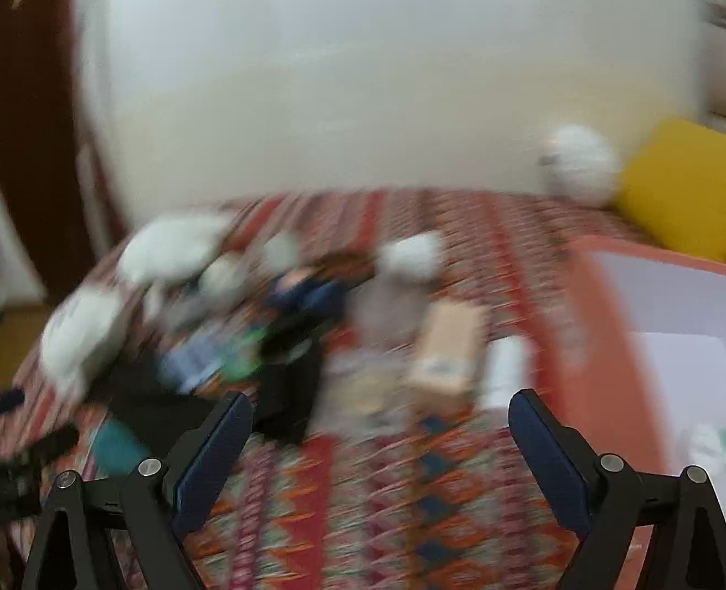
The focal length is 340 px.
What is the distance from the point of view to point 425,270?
41.1 cm

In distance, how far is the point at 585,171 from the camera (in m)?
0.575

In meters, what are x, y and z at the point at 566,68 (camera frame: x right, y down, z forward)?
(0.434, -0.498, 0.525)

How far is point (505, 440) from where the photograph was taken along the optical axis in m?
0.275

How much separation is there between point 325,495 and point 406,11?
2.627 ft

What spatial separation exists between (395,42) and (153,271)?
626 millimetres

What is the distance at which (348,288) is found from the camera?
1.289 ft

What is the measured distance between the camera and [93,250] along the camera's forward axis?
0.815 m

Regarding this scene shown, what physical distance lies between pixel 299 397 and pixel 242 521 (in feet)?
0.427

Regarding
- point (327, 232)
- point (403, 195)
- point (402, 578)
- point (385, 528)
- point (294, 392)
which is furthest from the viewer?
point (403, 195)

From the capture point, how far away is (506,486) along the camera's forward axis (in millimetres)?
240

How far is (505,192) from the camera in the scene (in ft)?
2.223

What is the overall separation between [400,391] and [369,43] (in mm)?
662

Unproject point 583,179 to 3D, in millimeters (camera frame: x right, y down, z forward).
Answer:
(462, -247, 584)

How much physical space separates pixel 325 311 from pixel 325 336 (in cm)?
3.3

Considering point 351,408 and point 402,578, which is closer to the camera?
point 402,578

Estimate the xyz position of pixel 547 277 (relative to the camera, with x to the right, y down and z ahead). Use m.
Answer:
(0.269, -0.026, 0.447)

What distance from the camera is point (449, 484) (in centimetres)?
25.1

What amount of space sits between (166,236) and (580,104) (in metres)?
0.866

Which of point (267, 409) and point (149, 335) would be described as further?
point (149, 335)

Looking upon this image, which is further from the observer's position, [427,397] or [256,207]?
[256,207]

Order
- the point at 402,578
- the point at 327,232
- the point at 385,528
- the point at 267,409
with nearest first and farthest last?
the point at 402,578 → the point at 385,528 → the point at 267,409 → the point at 327,232

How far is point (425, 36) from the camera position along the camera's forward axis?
1.789ft
